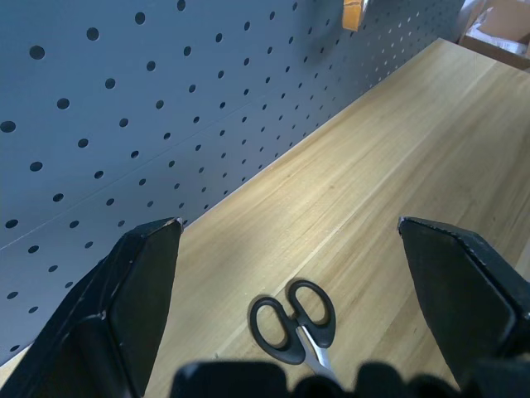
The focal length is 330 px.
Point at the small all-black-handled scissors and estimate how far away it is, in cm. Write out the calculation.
Pixel: (295, 352)
Opposite edges: (252, 335), (335, 331)
Size in the image = √((335 - 252)² + (335 - 331)²) = 83 px
True size ≈ 6.2 cm
Depth = focal length × true size / size in the image = 330 × 6.2 / 83 = 24.7 cm
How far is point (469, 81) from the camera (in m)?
0.474
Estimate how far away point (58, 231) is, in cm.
19.5
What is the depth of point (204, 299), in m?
0.261
